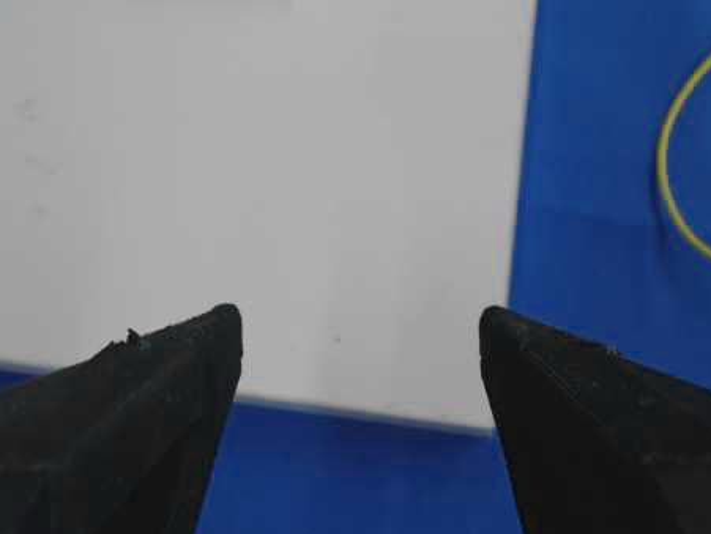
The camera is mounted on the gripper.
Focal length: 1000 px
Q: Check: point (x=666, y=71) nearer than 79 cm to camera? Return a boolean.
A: true
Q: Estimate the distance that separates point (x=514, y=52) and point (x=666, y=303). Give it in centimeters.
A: roughly 9.5 cm
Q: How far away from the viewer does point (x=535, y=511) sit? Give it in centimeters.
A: roughly 13.5 cm
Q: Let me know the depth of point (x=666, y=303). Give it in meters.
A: roughly 0.316 m
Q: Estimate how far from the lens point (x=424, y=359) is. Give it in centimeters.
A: roughly 29.5 cm
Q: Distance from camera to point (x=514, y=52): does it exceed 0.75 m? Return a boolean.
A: false
